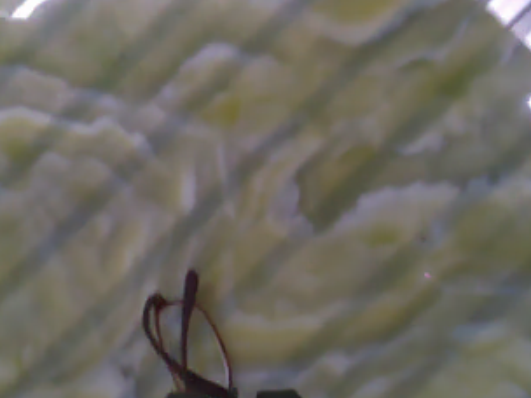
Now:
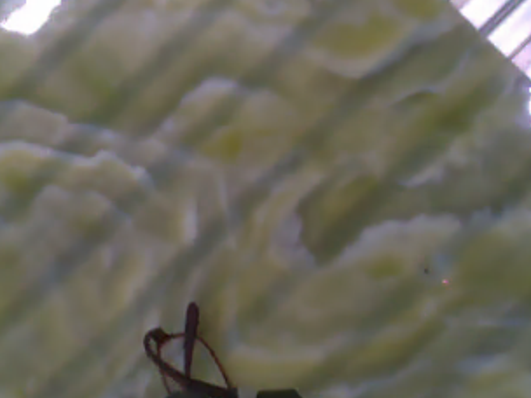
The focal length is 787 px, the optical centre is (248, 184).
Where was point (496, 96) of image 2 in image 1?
[494, 64]
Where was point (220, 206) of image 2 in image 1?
[219, 174]
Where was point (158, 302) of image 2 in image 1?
[155, 270]
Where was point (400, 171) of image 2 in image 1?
[398, 139]
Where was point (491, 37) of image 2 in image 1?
[491, 4]
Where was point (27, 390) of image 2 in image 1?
[24, 354]
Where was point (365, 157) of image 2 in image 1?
[364, 125]
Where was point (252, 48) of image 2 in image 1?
[251, 15]
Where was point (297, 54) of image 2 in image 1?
[297, 22]
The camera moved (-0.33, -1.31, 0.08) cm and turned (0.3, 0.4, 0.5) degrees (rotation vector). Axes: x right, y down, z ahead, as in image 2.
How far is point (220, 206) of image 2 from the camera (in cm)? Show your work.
Match in image 1: (219, 174)
Lens distortion: small
With the camera's turn undone = (219, 174) rotated by (-0.3, -0.4, -0.5) degrees = (213, 178)
Parallax in y = 178 − 206 = -28 px
Pixels from centre = 178 − 184 = -6 px
Depth = (focal length × move down − pixels from centre × move ahead) / parallax = (787 × (-1.31) − (-6) × 0.08) / (-28) = (-1030.97 − (-0.48)) / (-28) = -1030.49 / (-28) = 36.8 cm
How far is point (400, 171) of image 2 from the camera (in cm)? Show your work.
Match in image 1: (398, 139)
Lens distortion: small
With the camera's turn undone = (398, 139) rotated by (-0.3, -0.4, -0.5) degrees = (392, 142)
Parallax in y = 142 − 171 = -29 px
Pixels from centre = 142 − 184 = -42 px
Depth = (focal length × move down − pixels from centre × move ahead) / parallax = (787 × (-1.31) − (-42) × 0.08) / (-29) = (-1030.97 − (-3.36)) / (-29) = -1027.61 / (-29) = 35.4 cm
